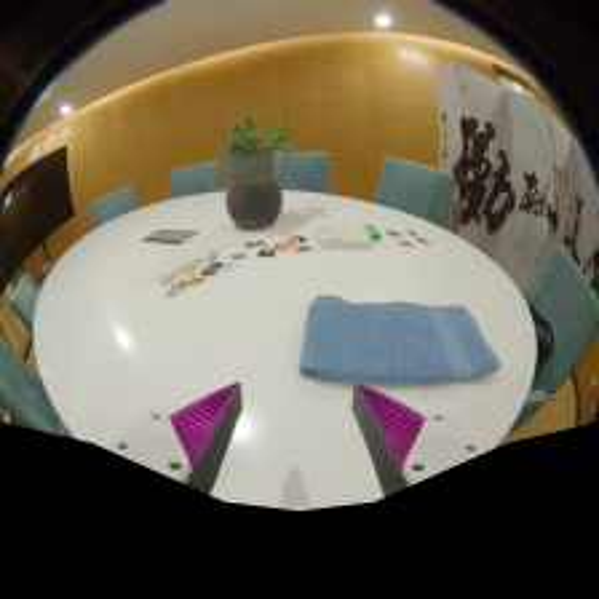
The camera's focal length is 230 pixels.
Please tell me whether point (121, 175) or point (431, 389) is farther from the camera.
point (121, 175)
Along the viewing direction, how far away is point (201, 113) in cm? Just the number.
208.0
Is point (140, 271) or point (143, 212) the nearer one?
point (140, 271)
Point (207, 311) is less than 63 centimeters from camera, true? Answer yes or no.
yes
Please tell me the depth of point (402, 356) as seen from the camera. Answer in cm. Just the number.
32.2
